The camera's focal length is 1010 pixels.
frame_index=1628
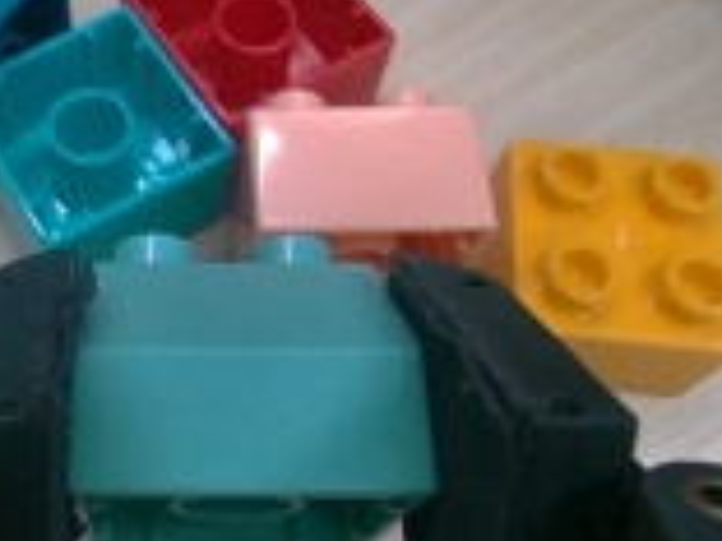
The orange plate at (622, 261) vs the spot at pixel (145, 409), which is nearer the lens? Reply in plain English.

Out of the orange plate at (622, 261) and the spot at pixel (145, 409), closest to the camera is the spot at pixel (145, 409).

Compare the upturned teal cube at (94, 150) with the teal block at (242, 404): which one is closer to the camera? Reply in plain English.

Comparing the upturned teal cube at (94, 150) with the teal block at (242, 404), the nearer to the camera is the teal block.

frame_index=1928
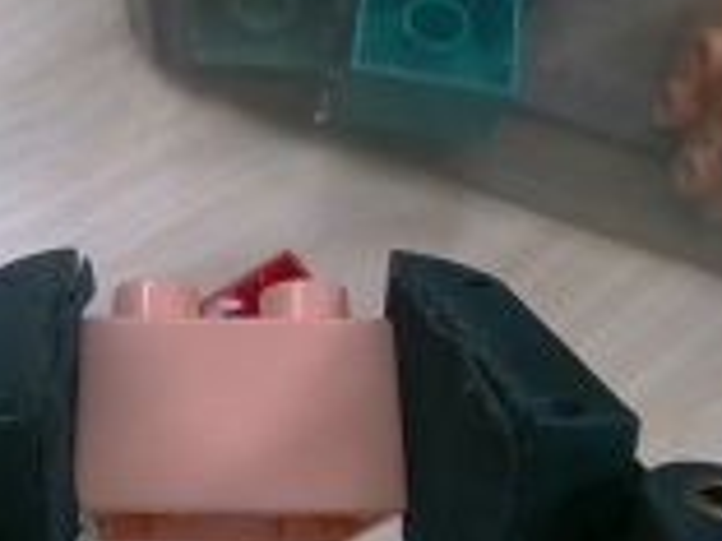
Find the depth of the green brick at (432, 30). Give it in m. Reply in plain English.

From where the picture was taken, the green brick at (432, 30) is about 0.20 meters away.

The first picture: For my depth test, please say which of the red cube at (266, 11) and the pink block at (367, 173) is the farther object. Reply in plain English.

Seen from the camera, of the red cube at (266, 11) and the pink block at (367, 173) the further one is the red cube.

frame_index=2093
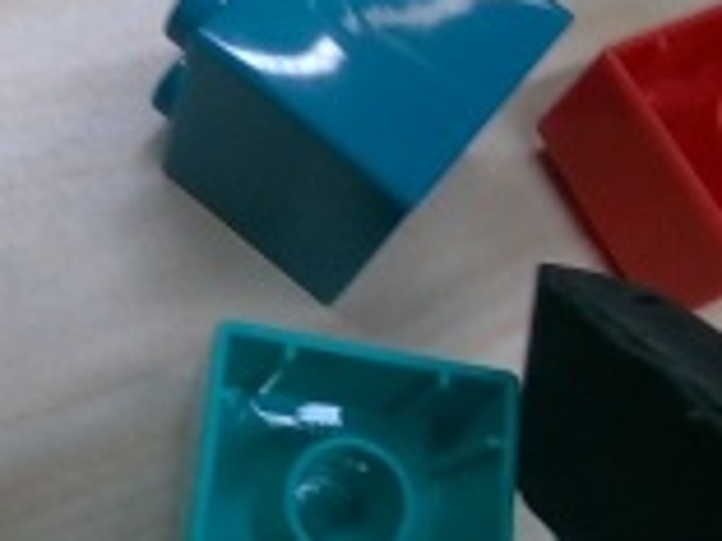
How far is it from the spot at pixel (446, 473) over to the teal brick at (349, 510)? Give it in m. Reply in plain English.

The estimated distance from the teal brick at (349, 510) to the spot at pixel (446, 473) is 0.01 meters.

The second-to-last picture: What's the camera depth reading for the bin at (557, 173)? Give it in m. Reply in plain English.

The bin at (557, 173) sits 0.22 meters from the camera.

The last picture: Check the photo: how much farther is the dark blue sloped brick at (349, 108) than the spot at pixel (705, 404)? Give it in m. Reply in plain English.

Relative to the camera, the dark blue sloped brick at (349, 108) is deeper than the spot at pixel (705, 404) by 0.03 meters.

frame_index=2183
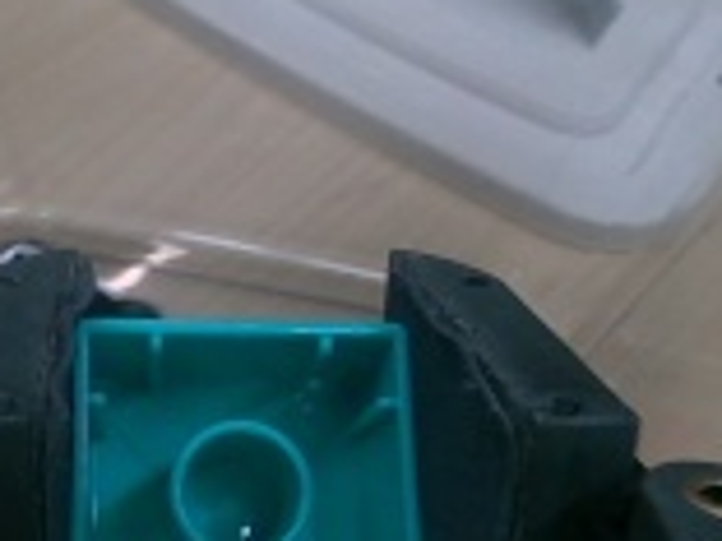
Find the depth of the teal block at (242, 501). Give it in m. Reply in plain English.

In this image, the depth of the teal block at (242, 501) is roughly 0.09 meters.

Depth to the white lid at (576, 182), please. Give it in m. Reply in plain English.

From the lens, the white lid at (576, 182) is about 0.32 meters away.

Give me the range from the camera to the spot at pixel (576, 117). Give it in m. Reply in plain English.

The camera sees the spot at pixel (576, 117) at a depth of 0.29 meters.

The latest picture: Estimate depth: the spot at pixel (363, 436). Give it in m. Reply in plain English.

As far as I can tell, the spot at pixel (363, 436) is 0.10 meters from the camera.

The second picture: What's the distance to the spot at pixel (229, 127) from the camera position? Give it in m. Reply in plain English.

From where the picture was taken, the spot at pixel (229, 127) is about 0.22 meters away.

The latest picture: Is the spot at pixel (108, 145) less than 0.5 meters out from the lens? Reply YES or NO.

YES.

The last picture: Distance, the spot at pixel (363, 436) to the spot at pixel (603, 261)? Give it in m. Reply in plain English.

The estimated distance from the spot at pixel (603, 261) to the spot at pixel (363, 436) is 0.26 meters.

